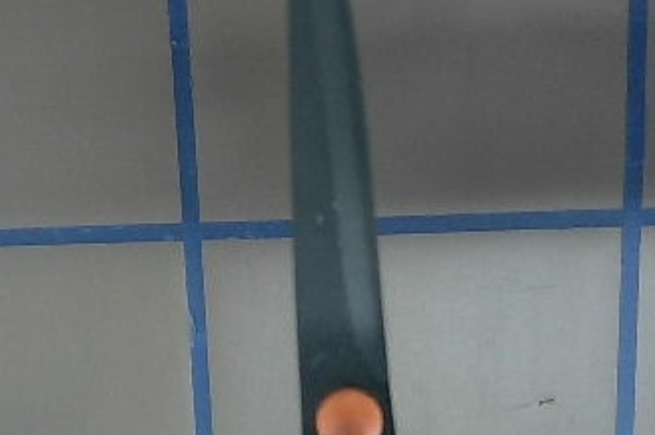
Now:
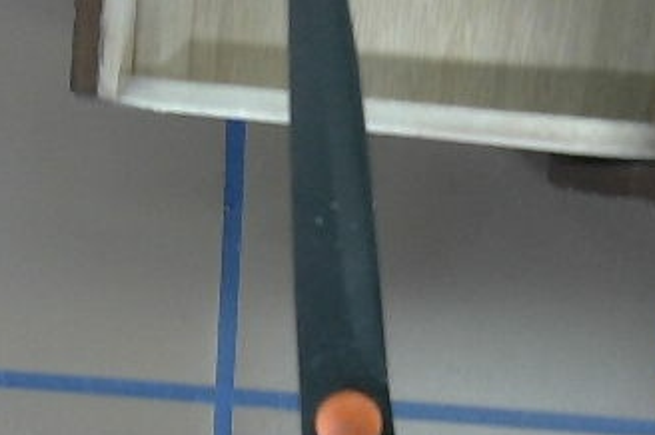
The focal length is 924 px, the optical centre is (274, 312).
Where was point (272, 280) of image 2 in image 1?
[226, 110]
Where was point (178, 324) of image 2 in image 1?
[139, 164]
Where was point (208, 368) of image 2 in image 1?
[173, 203]
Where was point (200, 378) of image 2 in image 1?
[166, 215]
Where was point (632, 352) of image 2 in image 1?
[585, 143]
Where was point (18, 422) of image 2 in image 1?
out of view
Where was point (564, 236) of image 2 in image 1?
[507, 34]
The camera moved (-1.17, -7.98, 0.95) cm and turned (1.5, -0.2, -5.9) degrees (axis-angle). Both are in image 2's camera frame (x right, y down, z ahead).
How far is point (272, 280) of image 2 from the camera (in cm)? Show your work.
Match in image 1: (226, 110)
Lens distortion: small
Corrected for the turn = (226, 110) rotated by (-1.5, 0.2, 5.9) degrees = (249, 132)
Shift in y = 132 - 280 = -148 px
Pixels from centre = 132 - 312 = -180 px
Depth = (focal length * move down - pixels from centre * move ahead) / shift = (924 * (-7.98) - (-180) * 0.95) / (-148) = (-7373.52 - (-171)) / (-148) = -7202.52 / (-148) = 48.7 cm
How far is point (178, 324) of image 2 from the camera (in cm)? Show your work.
Match in image 1: (139, 164)
Lens distortion: small
Corrected for the turn = (139, 164) rotated by (-1.5, 0.2, 5.9) degrees = (157, 176)
Shift in y = 176 - 324 = -148 px
Pixels from centre = 176 - 312 = -136 px
Depth = (focal length * move down - pixels from centre * move ahead) / shift = (924 * (-7.98) - (-136) * 0.95) / (-148) = (-7373.52 - (-129.2)) / (-148) = -7244.32 / (-148) = 48.9 cm
